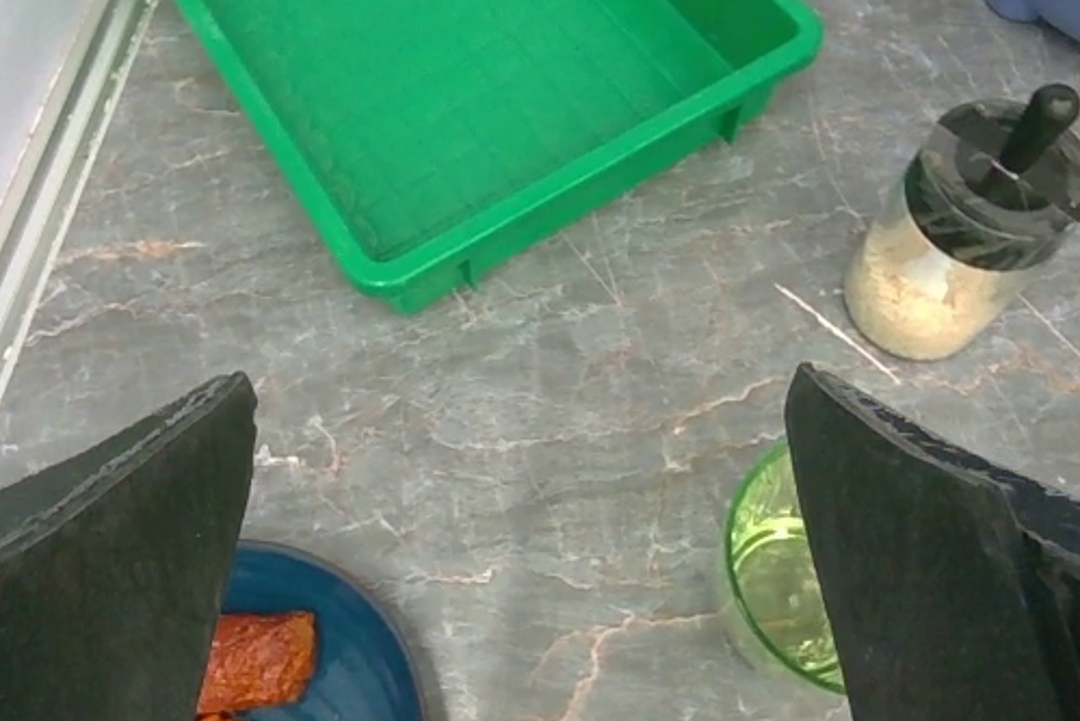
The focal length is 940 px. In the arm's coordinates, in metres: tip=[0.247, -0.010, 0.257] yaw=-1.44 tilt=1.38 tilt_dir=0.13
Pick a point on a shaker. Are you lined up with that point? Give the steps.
Shaker: pixel (988, 202)
Where the gripper would land if lowered straight down: (539, 635)
Gap right in the image: about 0.161 m
Gap up in the image: about 0.126 m
Image right, in the arm's axes = (cos(yaw), sin(yaw)) = (cos(-1.44), sin(-1.44)) = (0.130, -0.991)
Image up, in the arm's axes = (-sin(yaw), cos(yaw)) = (0.991, 0.130)
Move = gap right * image right + gap up * image up = 0.161 * (0.130, -0.991) + 0.126 * (0.991, 0.130) = (0.146, -0.143) m
Goal = tip + move = (0.247, -0.010) + (0.146, -0.143) = (0.393, -0.153) m
Length of the move = sqrt(0.146^2 + (-0.143)^2) = 0.204 m
Lined up (within 0.02 m)? 0.204 >= 0.02, so no
